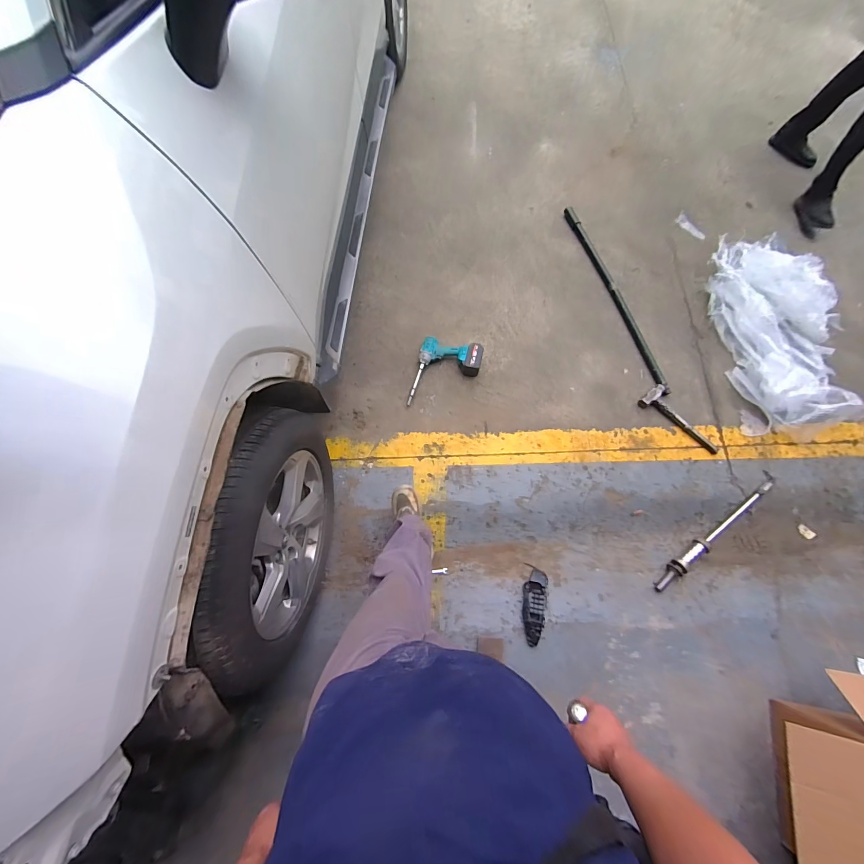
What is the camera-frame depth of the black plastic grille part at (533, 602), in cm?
127.6
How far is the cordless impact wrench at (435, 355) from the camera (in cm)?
150.6
